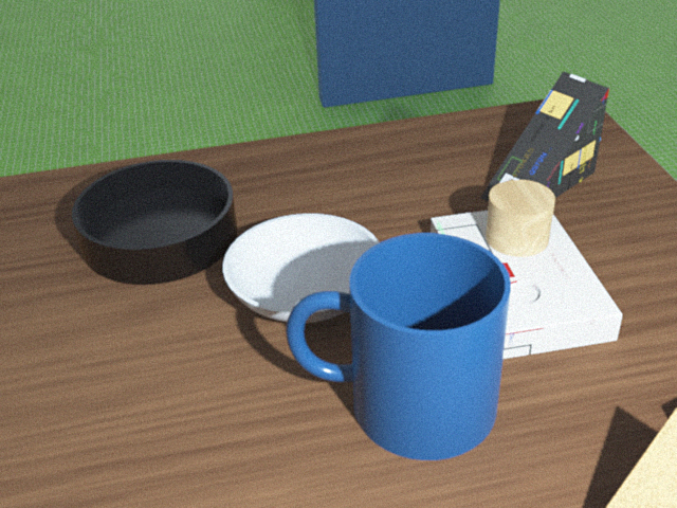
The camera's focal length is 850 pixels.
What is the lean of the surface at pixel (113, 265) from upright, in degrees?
0
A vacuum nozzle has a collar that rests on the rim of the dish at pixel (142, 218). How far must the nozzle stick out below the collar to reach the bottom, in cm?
2.4
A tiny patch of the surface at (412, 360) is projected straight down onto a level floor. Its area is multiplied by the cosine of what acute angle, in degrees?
90
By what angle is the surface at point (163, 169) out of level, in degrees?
90
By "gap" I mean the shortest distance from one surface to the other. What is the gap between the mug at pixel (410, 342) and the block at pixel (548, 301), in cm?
1.0
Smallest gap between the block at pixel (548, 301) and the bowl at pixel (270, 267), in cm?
4.4
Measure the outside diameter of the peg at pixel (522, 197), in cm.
4.3
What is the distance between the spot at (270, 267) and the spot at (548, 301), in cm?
19.1
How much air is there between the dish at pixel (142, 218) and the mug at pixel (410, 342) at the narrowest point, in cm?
13.9
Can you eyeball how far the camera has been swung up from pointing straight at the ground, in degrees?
53
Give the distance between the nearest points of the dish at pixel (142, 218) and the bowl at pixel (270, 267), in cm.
2.1
